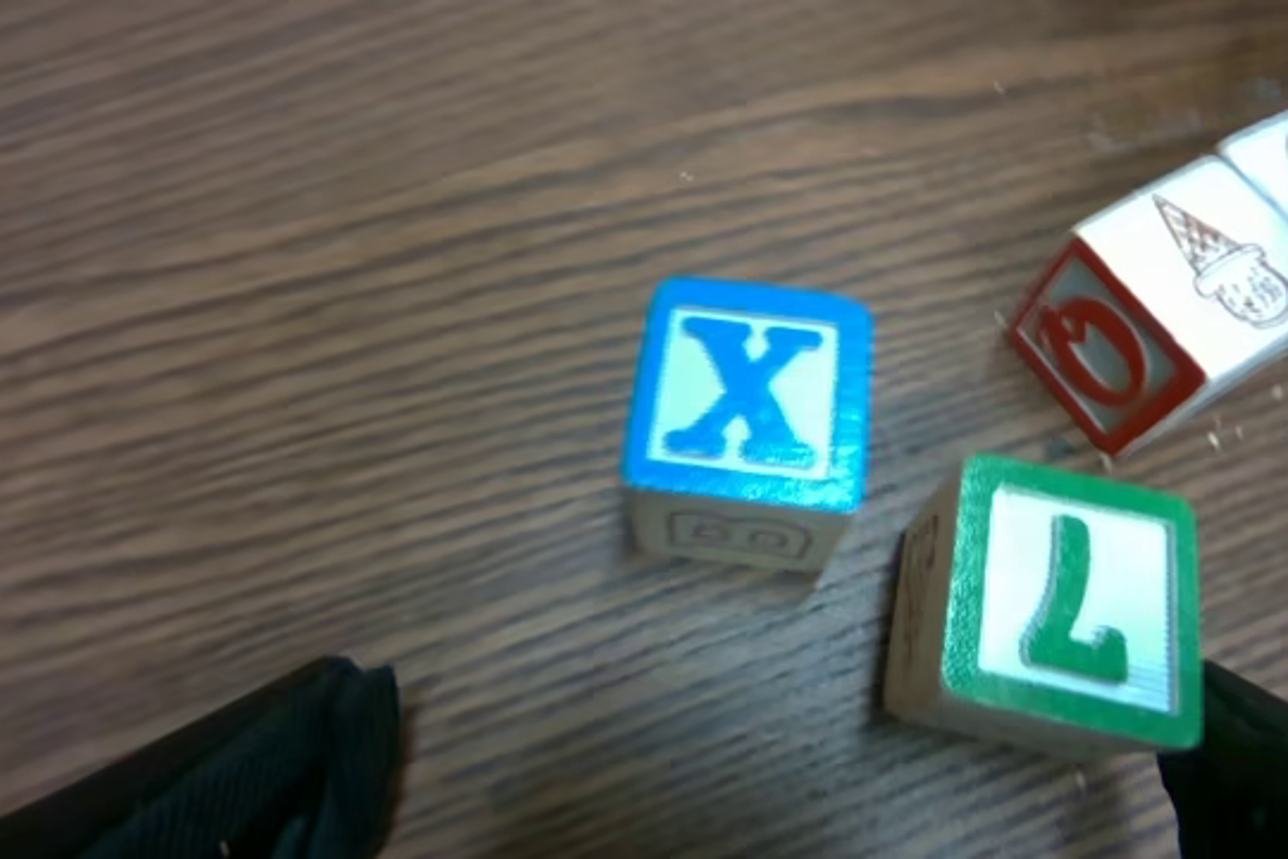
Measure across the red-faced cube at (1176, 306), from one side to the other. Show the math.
Physical span ≈ 3.0 cm
Edges: (1101, 213), (1236, 380)
Span in pixels = √((1236 − 1101)² + (380 − 213)²) = 215 px
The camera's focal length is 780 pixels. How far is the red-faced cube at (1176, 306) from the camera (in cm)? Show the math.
Distance from the camera = focal length × physical span ÷ span in pixels = 780 × 3.0 ÷ 215 = 10.9 cm
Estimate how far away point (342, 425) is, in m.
0.125
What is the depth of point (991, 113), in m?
0.161
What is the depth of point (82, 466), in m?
0.120
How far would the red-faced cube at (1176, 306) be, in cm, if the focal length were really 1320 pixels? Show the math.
Distance from the camera = focal length × physical span ÷ span in pixels = 1320 × 3.0 ÷ 215 = 18.4 cm
